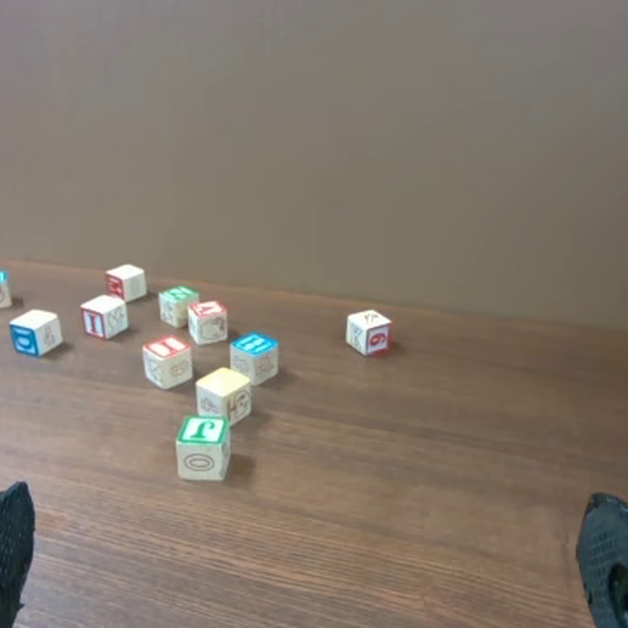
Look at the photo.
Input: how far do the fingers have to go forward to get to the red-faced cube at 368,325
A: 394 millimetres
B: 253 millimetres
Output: A: 394 millimetres
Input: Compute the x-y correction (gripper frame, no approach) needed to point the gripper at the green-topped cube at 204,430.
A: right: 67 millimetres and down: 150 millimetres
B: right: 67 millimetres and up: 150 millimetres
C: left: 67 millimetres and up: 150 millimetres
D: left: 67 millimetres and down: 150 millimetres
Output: D: left: 67 millimetres and down: 150 millimetres
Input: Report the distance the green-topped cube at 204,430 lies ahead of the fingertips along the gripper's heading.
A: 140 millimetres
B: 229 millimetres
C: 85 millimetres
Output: B: 229 millimetres
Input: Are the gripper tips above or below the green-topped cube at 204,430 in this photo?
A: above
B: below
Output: B: below
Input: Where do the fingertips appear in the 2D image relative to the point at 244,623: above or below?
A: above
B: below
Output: A: above
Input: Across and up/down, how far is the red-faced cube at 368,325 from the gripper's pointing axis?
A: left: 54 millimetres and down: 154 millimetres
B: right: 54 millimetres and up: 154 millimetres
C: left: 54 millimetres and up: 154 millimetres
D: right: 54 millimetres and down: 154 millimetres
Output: D: right: 54 millimetres and down: 154 millimetres
